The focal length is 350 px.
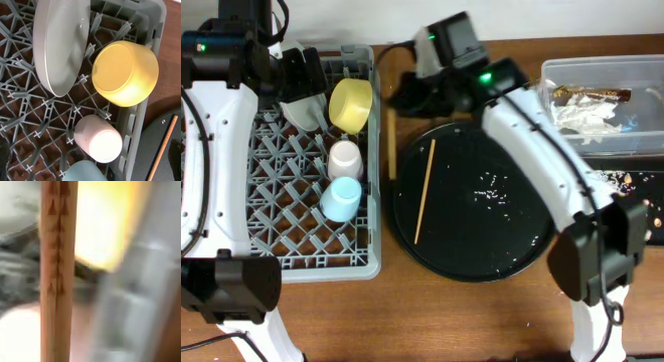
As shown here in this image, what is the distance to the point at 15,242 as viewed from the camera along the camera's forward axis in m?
0.385

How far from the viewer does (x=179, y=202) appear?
24.9 cm

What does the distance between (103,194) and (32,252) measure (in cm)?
18.1

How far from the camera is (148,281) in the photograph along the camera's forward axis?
0.816 ft

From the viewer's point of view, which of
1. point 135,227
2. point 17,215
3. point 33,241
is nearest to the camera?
point 135,227

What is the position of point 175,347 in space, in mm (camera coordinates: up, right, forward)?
(-62, 68, 293)

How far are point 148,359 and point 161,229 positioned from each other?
0.122m

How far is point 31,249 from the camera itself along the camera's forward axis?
1.197ft

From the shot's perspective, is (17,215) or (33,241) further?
(33,241)

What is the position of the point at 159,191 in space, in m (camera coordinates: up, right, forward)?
(0.051, 0.043, 0.225)

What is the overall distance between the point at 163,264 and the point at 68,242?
0.186 m

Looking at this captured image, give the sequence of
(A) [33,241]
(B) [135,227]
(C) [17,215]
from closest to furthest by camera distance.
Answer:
(B) [135,227] < (C) [17,215] < (A) [33,241]

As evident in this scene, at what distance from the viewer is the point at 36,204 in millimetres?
328

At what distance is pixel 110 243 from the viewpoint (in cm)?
21.4

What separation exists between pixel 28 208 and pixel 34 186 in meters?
0.023

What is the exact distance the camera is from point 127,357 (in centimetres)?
25.5

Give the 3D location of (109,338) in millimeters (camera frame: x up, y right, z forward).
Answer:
(-47, 12, 249)

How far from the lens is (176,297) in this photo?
0.296m

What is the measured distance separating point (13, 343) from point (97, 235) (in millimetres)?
100

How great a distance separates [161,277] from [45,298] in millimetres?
186

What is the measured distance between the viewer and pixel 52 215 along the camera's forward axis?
0.075 metres
